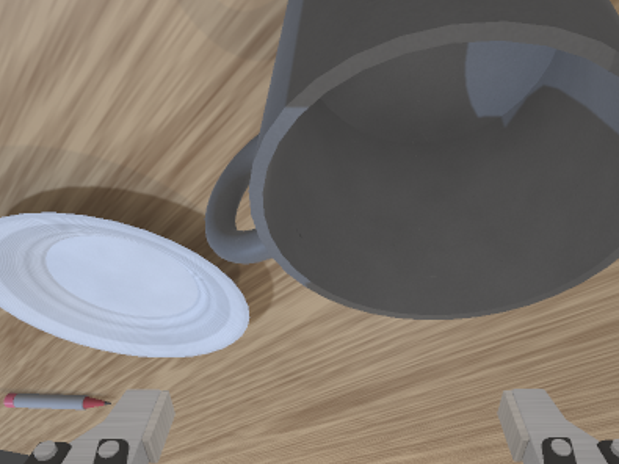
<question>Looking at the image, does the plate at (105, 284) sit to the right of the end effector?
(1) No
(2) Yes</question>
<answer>(1)</answer>
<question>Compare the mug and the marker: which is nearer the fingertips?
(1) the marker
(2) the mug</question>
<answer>(2)</answer>
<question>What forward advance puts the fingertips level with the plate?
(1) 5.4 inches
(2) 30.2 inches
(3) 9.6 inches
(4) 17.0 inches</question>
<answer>(1)</answer>
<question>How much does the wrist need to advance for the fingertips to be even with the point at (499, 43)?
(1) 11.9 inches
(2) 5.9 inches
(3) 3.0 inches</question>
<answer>(3)</answer>
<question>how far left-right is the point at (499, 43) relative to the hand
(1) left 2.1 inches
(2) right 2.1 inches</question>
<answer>(2)</answer>
